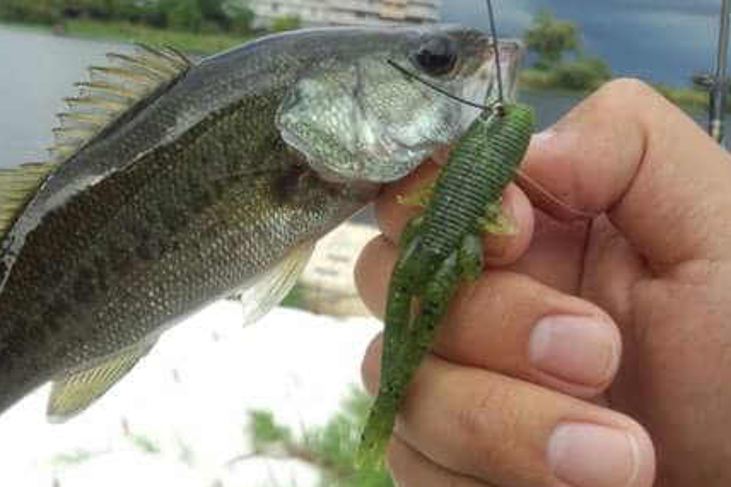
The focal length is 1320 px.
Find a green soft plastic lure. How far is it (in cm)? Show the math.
Pixel: (443, 255)
Edges: (357, 460), (508, 105)
Apparent size = sqrt((508 - 357)**2 + (460 - 105)**2) = 386 px
Actual size ~ 8.0 cm
Depth = focal length * actual size / apparent size = 1320 * 8.0 / 386 = 27.4 cm
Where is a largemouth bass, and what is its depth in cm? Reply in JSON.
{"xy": [115, 258], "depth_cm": 28.8}
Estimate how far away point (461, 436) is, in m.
0.307
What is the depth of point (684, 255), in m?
0.326
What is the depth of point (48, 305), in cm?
28.9
